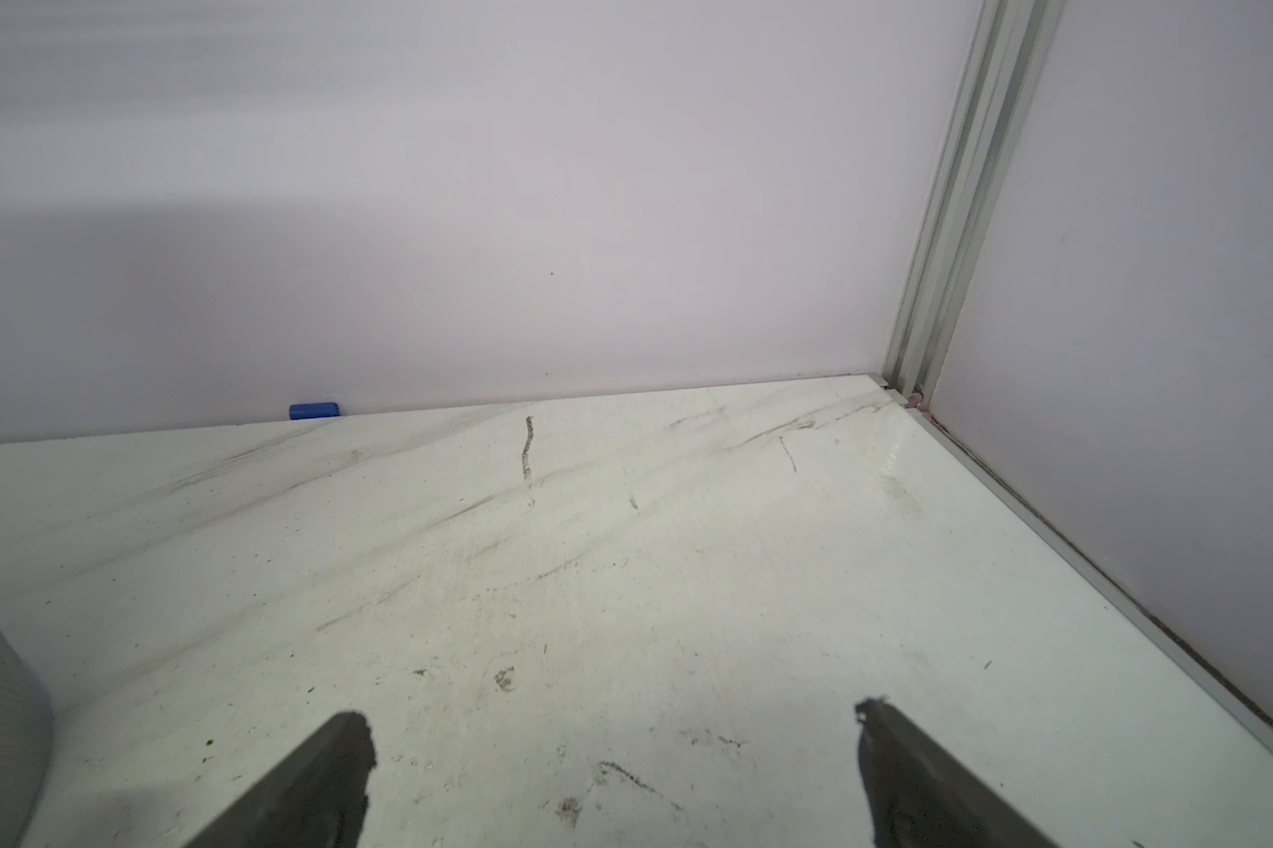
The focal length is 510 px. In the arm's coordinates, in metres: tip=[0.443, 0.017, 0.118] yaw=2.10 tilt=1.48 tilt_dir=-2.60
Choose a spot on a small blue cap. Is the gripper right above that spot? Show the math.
Small blue cap: at (313, 410)
Spot straight below the gripper: below the picture
Gap right in the picture ≈ -0.240 m
Gap up in the picture ≈ 0.316 m
Picture right, in the arm's axes = (cos(yaw), sin(yaw)) = (cos(2.10), sin(2.10)) = (-0.505, 0.863)
Picture up, in the arm's axes = (-sin(yaw), cos(yaw)) = (-0.863, -0.505)
Move = gap right × picture right + gap up × picture up = -0.240 × (-0.505, 0.863) + 0.316 × (-0.863, -0.505) = (-0.152, -0.367) m
Goal = tip + move = (0.443, 0.017) + (-0.152, -0.367) = (0.291, -0.350) m
Length of the move = √((-0.152)² + (-0.367)²) = 0.397 m
Lined up (within 0.02 m)? 0.397 ≥ 0.02, so no
